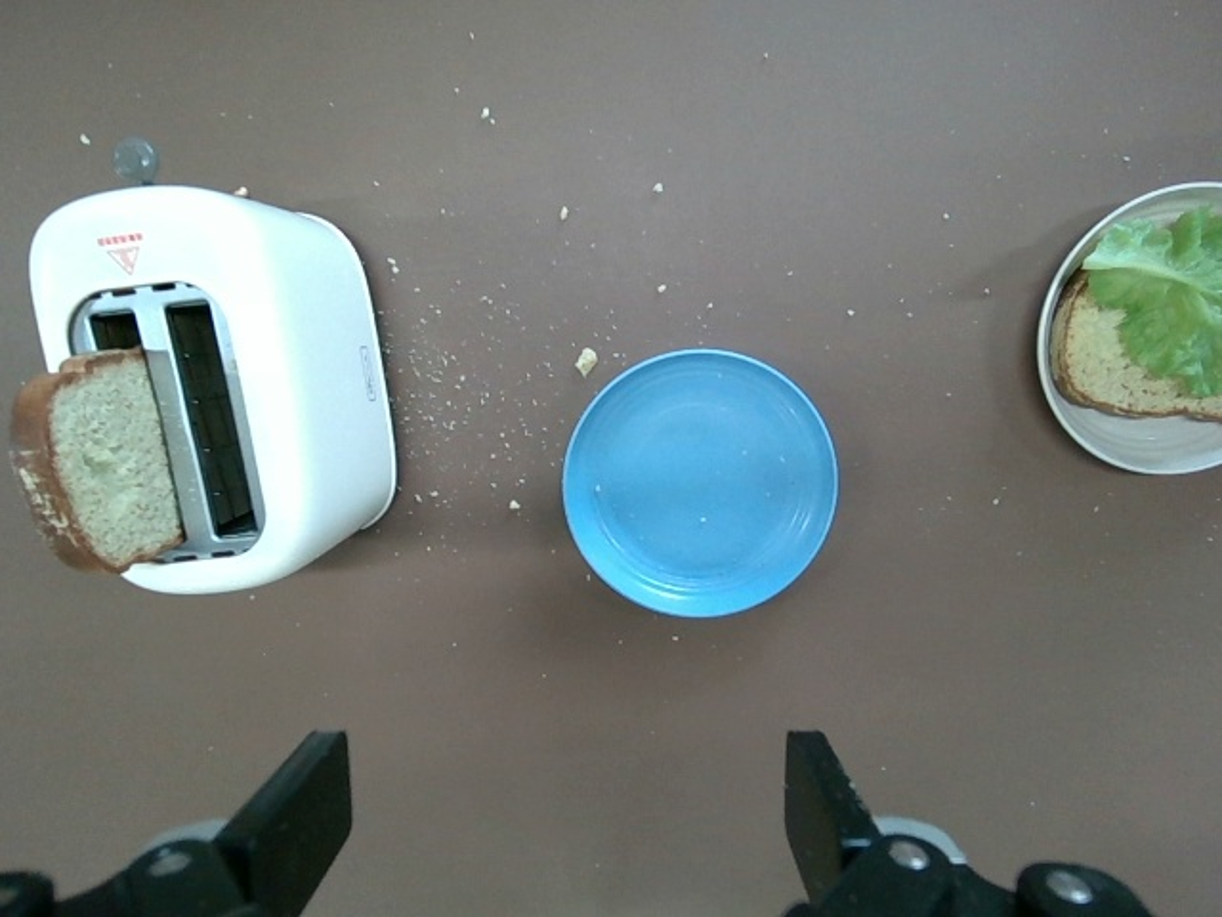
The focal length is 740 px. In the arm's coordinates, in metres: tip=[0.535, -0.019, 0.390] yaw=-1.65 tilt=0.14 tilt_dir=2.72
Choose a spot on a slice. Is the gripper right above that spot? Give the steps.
Slice: pixel (90, 463)
Going straight down, the gripper lands at: (626, 437)
Error right in the picture ≈ -0.249 m
Error up in the picture ≈ 0.028 m (as if seen from straight overhead; perspective puts the point's pixel below the landing spot)
Picture right, in the arm's axes = (cos(yaw), sin(yaw)) = (cos(-1.65), sin(-1.65)) = (-0.079, -0.997)
Picture up, in the arm's axes = (-sin(yaw), cos(yaw)) = (0.997, -0.079)
Move = error right × picture right + error up × picture up = -0.249 × (-0.079, -0.997) + 0.028 × (0.997, -0.079) = (0.048, 0.246) m
New position = tip + move = (0.535, -0.019) + (0.048, 0.246) = (0.583, 0.227) m
Distance to move = √(0.048² + 0.246²) = 0.251 m
Lined up (within 0.02 m)? 0.251 ≥ 0.02, so no
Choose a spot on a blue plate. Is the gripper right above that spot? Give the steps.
Blue plate: pixel (701, 478)
Going straight down, the gripper lands at: (626, 437)
Error right in the picture ≈ 0.055 m
Error up in the picture ≈ -0.033 m
Picture right, in the arm's axes = (cos(yaw), sin(yaw)) = (cos(-1.65), sin(-1.65)) = (-0.079, -0.997)
Picture up, in the arm's axes = (-sin(yaw), cos(yaw)) = (0.997, -0.079)
Move = error right × picture right + error up × picture up = 0.055 × (-0.079, -0.997) + (-0.033) × (0.997, -0.079) = (-0.037, -0.052) m
New position = tip + move = (0.535, -0.019) + (-0.037, -0.052) = (0.498, -0.071) m
Distance to move = √((-0.037)² + (-0.052)²) = 0.064 m
Lined up (within 0.02 m)? 0.064 ≥ 0.02, so no
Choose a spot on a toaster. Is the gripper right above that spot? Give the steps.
Toaster: pixel (243, 300)
Going straight down, the gripper lands at: (626, 437)
Error right in the picture ≈ -0.193 m
Error up in the picture ≈ 0.103 m
Picture right, in the arm's axes = (cos(yaw), sin(yaw)) = (cos(-1.65), sin(-1.65)) = (-0.079, -0.997)
Picture up, in the arm's axes = (-sin(yaw), cos(yaw)) = (0.997, -0.079)
Move = error right × picture right + error up × picture up = -0.193 × (-0.079, -0.997) + 0.103 × (0.997, -0.079) = (0.118, 0.184) m
New position = tip + move = (0.535, -0.019) + (0.118, 0.184) = (0.653, 0.165) m
Distance to move = √(0.118² + 0.184²) = 0.219 m
Lined up (within 0.02 m)? 0.219 ≥ 0.02, so no
